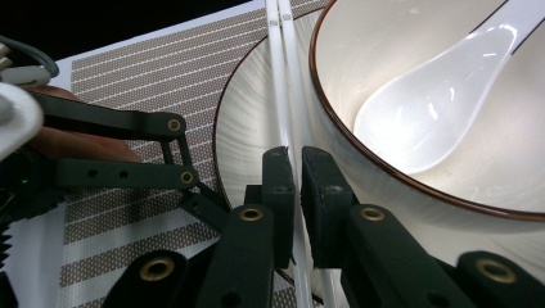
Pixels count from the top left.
nearer of the spot at pixel (499, 225) and the spot at pixel (130, 214) = the spot at pixel (499, 225)
the spot at pixel (494, 100)-the spot at pixel (22, 152) closer to camera = the spot at pixel (22, 152)
direct distance the dark-rimmed plate @ (248, 128)–the spot at pixel (494, 100) = 12.3 cm
the spot at pixel (206, 60) farther than the spot at pixel (130, 127) by = 10.6 cm
d(the spot at pixel (22, 152), the spot at pixel (130, 127)) = 3.2 cm
